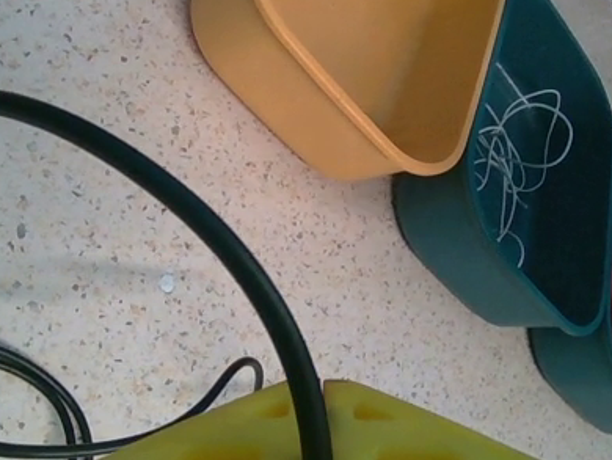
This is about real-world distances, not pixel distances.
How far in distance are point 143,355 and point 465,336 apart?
229mm

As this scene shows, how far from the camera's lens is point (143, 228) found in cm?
26.3

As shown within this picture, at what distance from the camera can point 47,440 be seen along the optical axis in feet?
0.727

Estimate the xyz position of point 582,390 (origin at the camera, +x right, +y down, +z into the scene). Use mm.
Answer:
(195, 113, 434)

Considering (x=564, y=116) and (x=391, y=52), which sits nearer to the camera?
(x=391, y=52)

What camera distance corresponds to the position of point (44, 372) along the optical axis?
22.2 centimetres

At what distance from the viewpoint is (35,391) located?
0.729 ft

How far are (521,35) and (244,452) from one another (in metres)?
0.479

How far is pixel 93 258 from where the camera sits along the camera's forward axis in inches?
9.65

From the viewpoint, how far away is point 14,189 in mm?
230

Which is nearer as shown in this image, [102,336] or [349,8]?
[102,336]

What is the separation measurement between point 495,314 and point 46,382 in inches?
10.73

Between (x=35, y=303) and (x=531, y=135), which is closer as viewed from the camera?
(x=35, y=303)

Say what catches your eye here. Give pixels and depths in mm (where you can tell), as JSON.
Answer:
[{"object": "empty orange bin", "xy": [352, 2], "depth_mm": 391}, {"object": "white cable", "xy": [517, 149]}, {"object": "black cable", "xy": [261, 286]}]

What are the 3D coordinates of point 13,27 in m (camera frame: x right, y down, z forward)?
(-0.117, -0.081, 0.240)

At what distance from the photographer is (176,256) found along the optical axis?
271 mm

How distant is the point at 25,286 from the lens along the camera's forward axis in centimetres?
22.6

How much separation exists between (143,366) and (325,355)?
10.2cm
